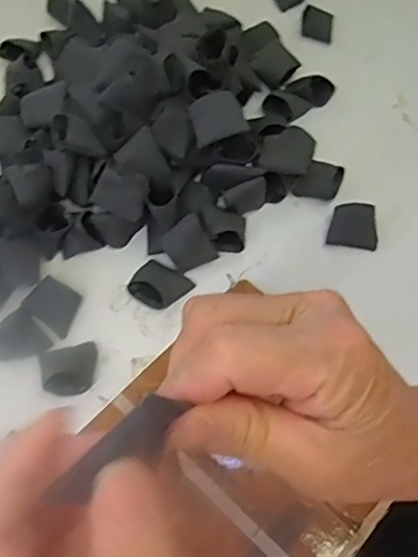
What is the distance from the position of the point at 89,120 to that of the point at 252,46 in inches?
7.67

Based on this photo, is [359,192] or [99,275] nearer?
[99,275]

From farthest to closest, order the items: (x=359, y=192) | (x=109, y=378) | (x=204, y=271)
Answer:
(x=359, y=192), (x=204, y=271), (x=109, y=378)

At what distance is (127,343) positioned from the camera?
43.3 centimetres

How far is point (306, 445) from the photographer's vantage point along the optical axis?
179 mm

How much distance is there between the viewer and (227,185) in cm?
47.2

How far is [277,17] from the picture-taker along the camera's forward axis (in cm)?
61.5

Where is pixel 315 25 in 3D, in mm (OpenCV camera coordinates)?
(111, -263, 595)

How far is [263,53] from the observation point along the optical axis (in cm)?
55.0

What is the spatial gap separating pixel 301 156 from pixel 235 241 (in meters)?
0.095

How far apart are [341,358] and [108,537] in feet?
0.270

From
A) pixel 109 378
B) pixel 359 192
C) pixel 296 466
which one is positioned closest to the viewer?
pixel 296 466

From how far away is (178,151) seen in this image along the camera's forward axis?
45.8cm

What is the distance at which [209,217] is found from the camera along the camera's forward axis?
455mm

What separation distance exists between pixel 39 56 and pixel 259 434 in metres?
0.514

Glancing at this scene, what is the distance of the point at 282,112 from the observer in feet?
1.732

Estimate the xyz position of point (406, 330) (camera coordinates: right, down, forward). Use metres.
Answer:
(0.156, 0.041, 0.440)

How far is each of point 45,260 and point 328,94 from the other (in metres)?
0.305

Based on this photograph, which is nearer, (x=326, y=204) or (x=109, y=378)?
(x=109, y=378)

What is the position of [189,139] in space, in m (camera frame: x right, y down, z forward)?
(-0.016, -0.111, 0.456)

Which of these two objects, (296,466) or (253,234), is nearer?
(296,466)

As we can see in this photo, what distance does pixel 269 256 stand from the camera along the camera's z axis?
18.45 inches
